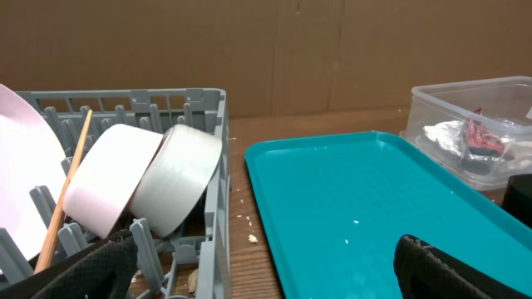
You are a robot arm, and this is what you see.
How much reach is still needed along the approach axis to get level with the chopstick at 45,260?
Still 8.2 centimetres.
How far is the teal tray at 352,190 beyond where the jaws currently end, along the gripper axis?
Estimated 25.5 centimetres.
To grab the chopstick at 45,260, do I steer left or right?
Left, that's it.
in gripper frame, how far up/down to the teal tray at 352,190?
It's 15.3 centimetres down.
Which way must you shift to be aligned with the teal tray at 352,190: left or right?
Right, judging by the image.
